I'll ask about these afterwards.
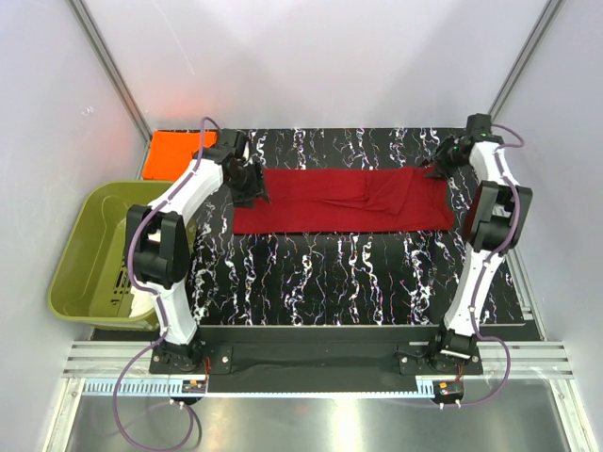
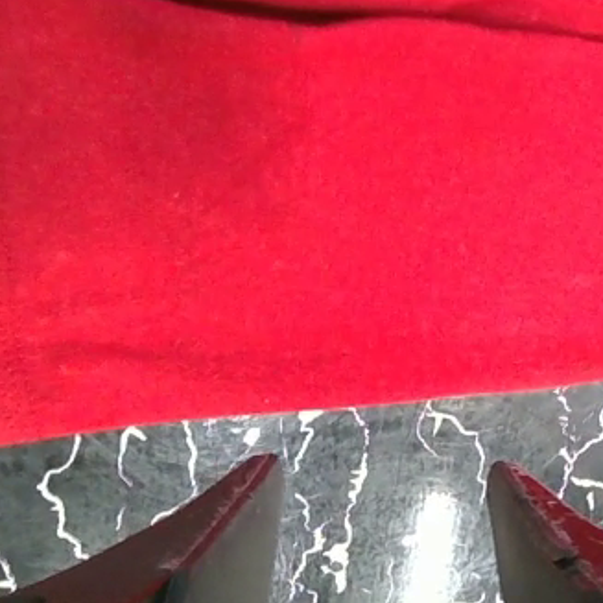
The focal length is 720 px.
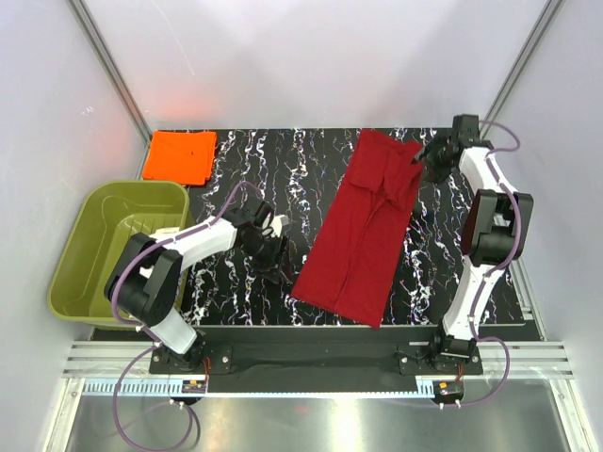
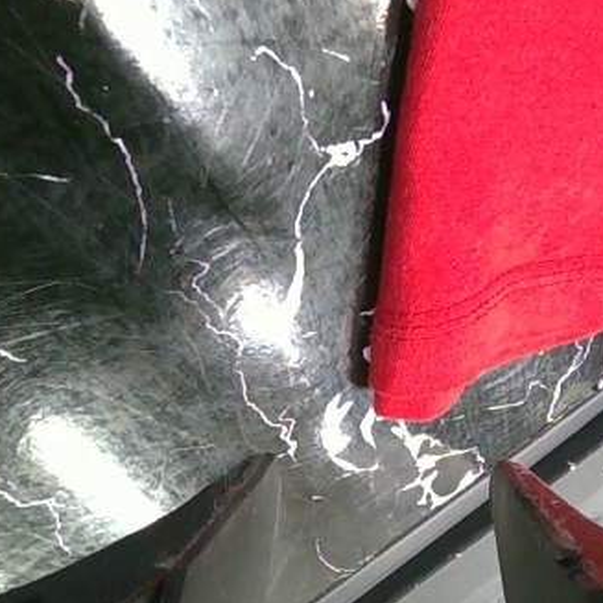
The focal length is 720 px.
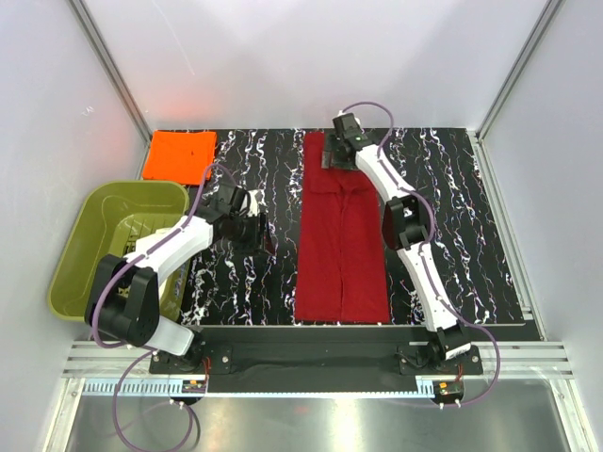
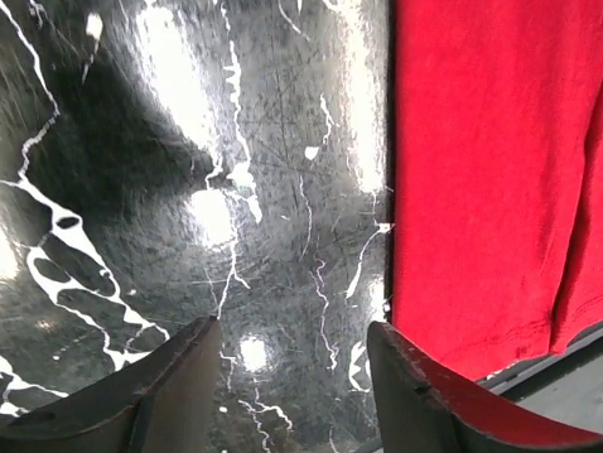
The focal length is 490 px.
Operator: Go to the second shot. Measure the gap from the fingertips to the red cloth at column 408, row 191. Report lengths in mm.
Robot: 108 mm.
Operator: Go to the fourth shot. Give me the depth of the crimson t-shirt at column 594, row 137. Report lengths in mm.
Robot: 175 mm.
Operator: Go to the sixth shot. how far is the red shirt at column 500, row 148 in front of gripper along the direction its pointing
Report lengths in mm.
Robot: 120 mm.
